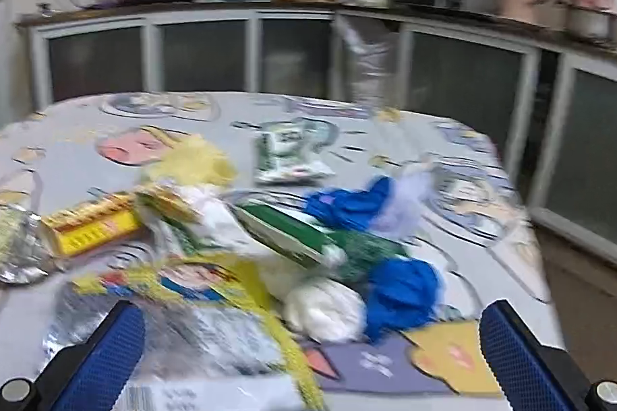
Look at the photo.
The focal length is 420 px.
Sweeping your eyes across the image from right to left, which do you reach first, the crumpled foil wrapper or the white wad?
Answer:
the white wad
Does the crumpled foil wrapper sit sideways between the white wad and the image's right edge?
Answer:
no
